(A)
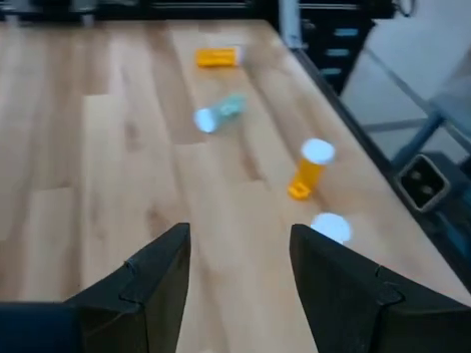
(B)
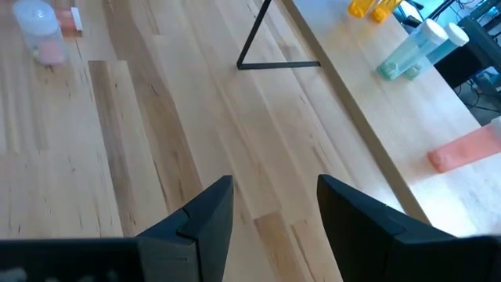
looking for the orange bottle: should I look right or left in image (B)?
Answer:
right
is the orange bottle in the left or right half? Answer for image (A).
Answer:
right
